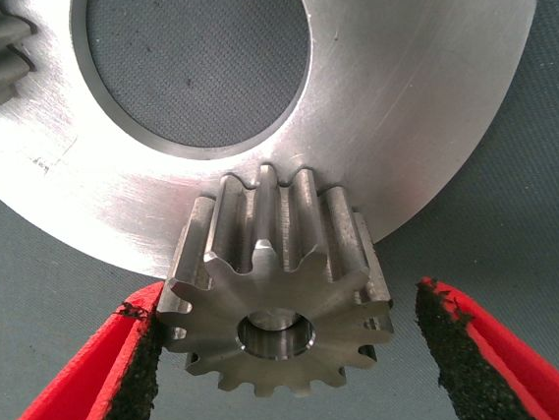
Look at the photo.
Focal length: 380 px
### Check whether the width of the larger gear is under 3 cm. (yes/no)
No

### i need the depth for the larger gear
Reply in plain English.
Seen from the camera, the larger gear lies at a depth of 7.2 cm.

